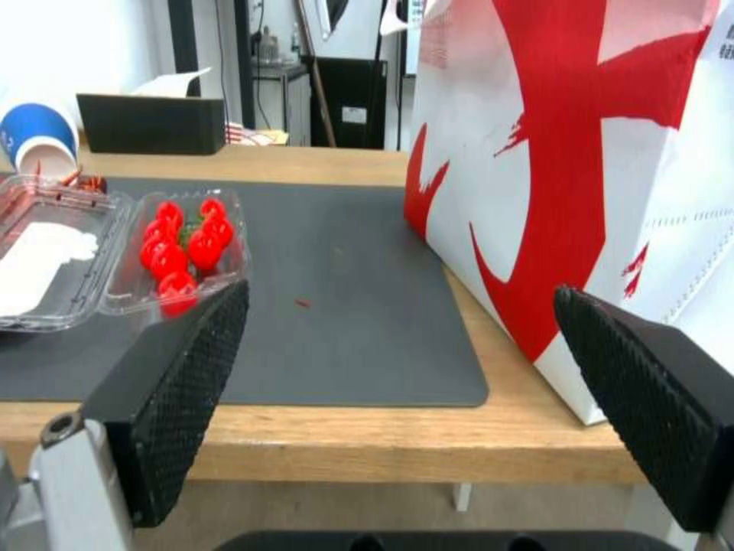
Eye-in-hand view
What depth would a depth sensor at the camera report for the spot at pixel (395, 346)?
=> 11.1in.
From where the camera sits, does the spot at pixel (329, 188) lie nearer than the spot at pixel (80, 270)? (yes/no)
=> No.
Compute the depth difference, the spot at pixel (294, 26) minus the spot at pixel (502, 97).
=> 86.0in.
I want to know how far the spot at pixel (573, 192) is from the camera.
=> 8.3in.
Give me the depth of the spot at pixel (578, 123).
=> 7.9in.
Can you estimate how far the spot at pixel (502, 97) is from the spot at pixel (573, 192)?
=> 3.0in.
